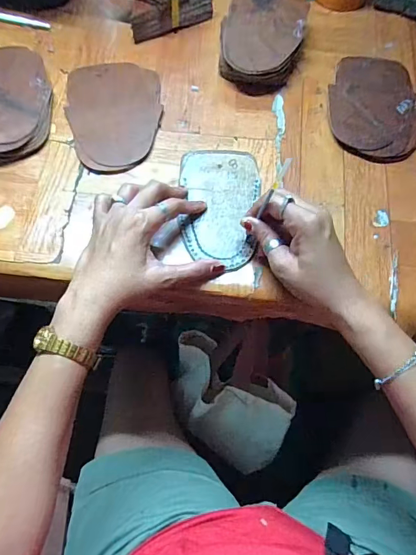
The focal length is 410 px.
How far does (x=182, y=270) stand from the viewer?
15.25 inches

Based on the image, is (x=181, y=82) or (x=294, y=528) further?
(x=181, y=82)

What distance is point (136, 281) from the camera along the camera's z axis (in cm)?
36.6

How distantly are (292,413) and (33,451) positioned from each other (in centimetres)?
32.8

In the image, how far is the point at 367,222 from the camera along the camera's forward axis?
0.441 metres

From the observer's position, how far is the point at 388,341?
0.345 meters

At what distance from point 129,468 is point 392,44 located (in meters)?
0.679

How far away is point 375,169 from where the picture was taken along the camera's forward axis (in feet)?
1.555

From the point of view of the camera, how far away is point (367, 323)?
34.9cm

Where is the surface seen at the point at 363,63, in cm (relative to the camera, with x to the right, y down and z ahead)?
(20.5, -28.2, 54.3)

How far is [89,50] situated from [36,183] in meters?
0.227

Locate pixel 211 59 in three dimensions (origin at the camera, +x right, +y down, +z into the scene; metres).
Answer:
(0.005, -0.289, 0.546)

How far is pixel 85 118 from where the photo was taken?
1.590 ft

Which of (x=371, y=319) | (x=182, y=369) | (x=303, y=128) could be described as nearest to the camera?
(x=371, y=319)

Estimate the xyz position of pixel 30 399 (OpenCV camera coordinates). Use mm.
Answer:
(-143, 98, 332)

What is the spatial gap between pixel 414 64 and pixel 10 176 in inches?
21.38

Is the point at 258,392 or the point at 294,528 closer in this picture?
the point at 294,528

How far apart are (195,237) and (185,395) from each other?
33.1cm

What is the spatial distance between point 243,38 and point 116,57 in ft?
0.552

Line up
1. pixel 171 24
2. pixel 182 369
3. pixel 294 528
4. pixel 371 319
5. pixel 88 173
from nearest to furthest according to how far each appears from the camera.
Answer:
pixel 371 319 → pixel 294 528 → pixel 88 173 → pixel 171 24 → pixel 182 369

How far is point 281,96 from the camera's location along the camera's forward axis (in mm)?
524

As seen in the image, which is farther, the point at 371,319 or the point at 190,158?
the point at 190,158

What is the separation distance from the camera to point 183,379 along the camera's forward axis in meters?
0.668
